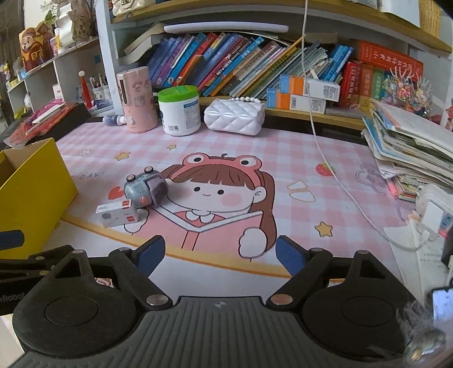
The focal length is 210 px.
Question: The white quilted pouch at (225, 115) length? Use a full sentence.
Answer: Based on the photo, the length of the white quilted pouch at (225, 115) is estimated at 12.7 cm.

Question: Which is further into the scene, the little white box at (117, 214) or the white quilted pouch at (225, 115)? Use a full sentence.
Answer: Comparing how far the little white box at (117, 214) and the white quilted pouch at (225, 115) are from the camera, the farther is the white quilted pouch.

